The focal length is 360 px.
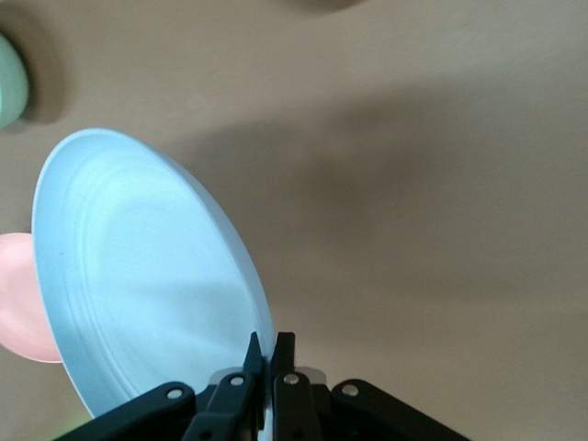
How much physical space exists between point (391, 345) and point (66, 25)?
1.680 ft

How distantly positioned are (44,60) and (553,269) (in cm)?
58.9

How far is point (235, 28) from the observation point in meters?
0.332

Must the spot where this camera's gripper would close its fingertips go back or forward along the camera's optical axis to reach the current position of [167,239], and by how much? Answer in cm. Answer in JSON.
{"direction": "forward", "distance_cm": 2.7}

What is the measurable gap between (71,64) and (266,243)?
30.9 cm

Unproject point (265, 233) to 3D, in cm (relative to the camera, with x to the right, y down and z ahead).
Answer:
(-3.4, 1.4, 40.5)

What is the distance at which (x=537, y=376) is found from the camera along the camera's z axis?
35.7 centimetres

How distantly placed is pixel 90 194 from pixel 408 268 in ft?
0.942

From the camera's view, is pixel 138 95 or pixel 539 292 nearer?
pixel 539 292

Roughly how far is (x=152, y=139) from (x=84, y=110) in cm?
10.2

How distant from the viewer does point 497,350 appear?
0.360 metres

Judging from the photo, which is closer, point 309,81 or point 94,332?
point 94,332

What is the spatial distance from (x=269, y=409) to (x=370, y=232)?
24.9 centimetres

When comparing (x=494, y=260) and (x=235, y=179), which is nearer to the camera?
(x=494, y=260)

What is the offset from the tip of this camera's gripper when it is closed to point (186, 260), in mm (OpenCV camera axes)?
(-47, -39, 25)

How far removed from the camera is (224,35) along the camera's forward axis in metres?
0.337

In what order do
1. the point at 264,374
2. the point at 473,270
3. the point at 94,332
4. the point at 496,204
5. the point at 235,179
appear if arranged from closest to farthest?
1. the point at 264,374
2. the point at 94,332
3. the point at 496,204
4. the point at 473,270
5. the point at 235,179

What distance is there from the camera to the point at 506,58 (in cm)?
27.1

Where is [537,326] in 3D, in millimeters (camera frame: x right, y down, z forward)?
(232, 100, 337)

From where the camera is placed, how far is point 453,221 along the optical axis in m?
0.329

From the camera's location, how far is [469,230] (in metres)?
0.326

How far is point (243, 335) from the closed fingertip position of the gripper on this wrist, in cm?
2.1

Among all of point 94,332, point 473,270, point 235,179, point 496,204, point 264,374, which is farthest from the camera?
point 235,179

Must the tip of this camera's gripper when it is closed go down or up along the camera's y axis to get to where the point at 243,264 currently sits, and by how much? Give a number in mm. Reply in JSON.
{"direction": "up", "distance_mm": 43}

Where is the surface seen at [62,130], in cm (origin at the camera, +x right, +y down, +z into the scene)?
(-29.8, -11.6, 45.0)

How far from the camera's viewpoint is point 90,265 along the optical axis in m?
0.227

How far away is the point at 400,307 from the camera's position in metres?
0.380
